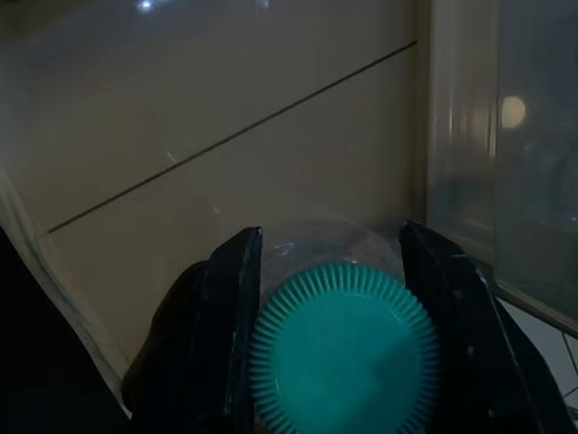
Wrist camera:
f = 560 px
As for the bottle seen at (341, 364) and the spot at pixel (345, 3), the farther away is the spot at pixel (345, 3).
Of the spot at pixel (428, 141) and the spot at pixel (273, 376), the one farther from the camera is the spot at pixel (428, 141).
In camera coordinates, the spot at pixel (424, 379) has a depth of 7.9cm.
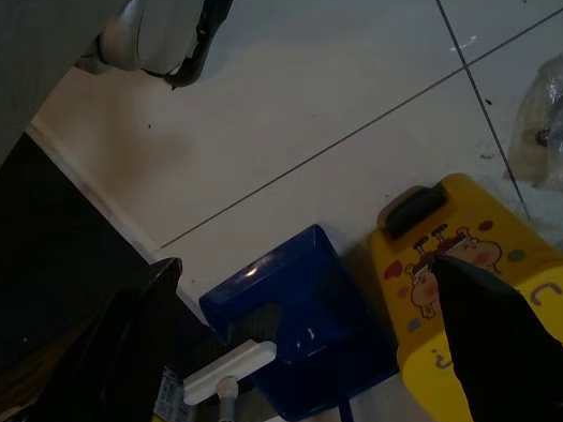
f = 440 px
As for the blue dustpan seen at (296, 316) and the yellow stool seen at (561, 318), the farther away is the blue dustpan.
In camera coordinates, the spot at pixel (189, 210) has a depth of 72.0cm.
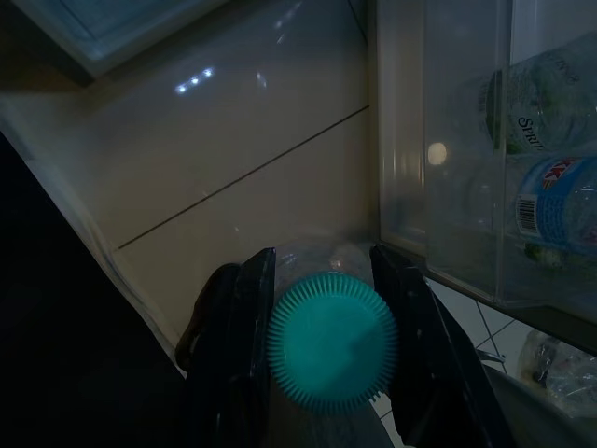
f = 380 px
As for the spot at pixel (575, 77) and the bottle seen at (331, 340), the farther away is the spot at pixel (575, 77).
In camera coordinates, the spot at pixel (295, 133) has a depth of 67.1cm.
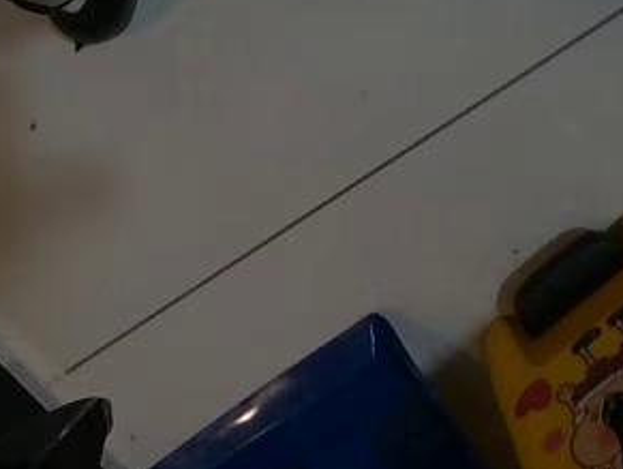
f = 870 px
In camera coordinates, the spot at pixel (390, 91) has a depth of 64.9cm.
